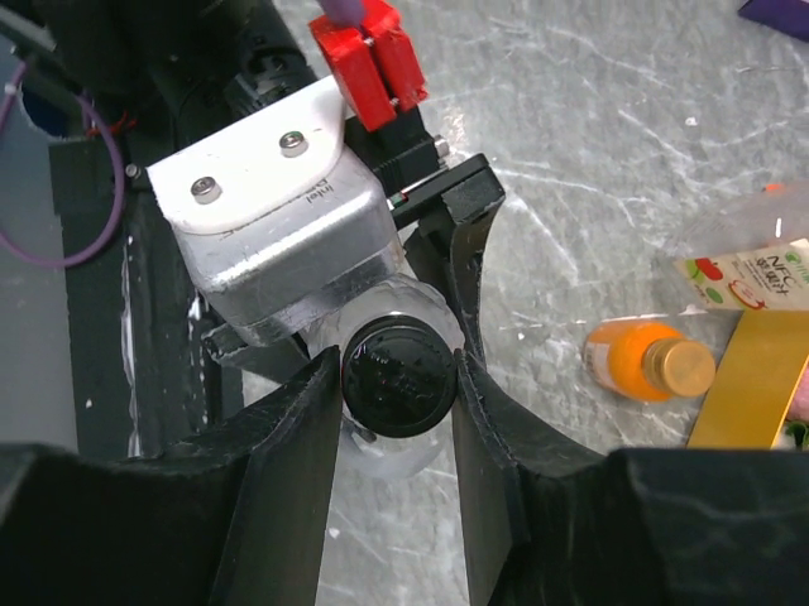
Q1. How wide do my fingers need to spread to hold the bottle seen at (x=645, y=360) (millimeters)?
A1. 60 mm

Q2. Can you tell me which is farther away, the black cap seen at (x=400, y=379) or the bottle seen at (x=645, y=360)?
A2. the bottle

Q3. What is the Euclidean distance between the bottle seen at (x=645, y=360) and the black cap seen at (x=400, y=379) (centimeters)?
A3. 28.2 cm

